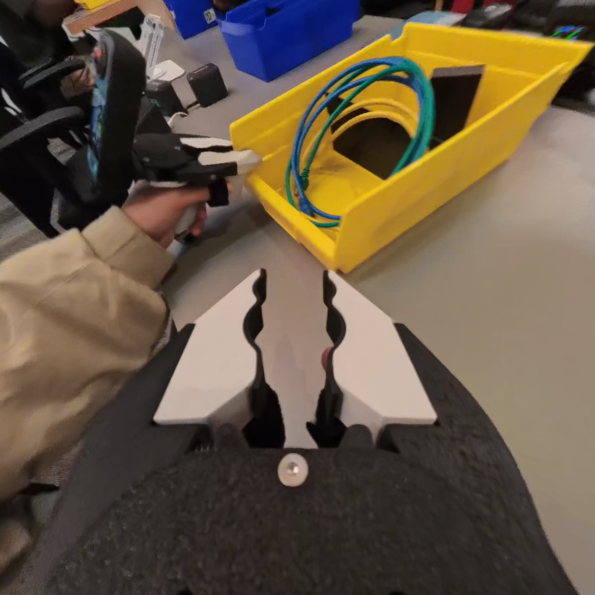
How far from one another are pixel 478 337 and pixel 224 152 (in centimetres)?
34.2

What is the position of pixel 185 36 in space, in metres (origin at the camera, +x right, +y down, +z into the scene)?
(-0.450, -1.048, 1.002)

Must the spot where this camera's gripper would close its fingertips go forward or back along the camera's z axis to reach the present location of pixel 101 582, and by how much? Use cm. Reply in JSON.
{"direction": "back", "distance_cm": 11.5}

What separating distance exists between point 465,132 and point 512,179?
15.2cm

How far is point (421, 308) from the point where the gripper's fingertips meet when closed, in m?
0.154

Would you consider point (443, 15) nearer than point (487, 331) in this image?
No

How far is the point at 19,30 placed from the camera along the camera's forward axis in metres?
1.178

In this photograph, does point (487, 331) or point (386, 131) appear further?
point (386, 131)

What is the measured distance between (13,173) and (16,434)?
0.929 m

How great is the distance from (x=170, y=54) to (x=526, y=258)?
132.6cm

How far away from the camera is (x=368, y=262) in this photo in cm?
28.2

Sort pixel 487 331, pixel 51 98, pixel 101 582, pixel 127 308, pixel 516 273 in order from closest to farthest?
1. pixel 101 582
2. pixel 487 331
3. pixel 516 273
4. pixel 127 308
5. pixel 51 98

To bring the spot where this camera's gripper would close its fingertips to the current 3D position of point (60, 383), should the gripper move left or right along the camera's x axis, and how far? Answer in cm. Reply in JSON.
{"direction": "left", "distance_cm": 21.6}

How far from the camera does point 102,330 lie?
0.820 ft

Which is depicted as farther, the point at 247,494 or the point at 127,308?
the point at 127,308

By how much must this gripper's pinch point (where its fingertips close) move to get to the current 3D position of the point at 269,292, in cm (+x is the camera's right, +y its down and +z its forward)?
(-3.2, 0.9, 13.7)

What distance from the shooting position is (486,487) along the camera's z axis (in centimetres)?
5.0

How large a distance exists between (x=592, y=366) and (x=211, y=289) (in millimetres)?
359

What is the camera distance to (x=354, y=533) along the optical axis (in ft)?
0.136

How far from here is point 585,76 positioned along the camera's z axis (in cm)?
33.5

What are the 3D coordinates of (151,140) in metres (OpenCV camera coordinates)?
(-0.158, -0.170, 0.269)

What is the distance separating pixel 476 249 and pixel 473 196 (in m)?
0.082

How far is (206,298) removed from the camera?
30.3cm

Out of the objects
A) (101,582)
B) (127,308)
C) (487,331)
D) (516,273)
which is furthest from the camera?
(127,308)

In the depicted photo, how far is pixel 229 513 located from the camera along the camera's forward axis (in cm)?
4.4

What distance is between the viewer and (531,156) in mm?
308

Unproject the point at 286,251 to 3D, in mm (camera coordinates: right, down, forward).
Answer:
(-14, -58, 315)
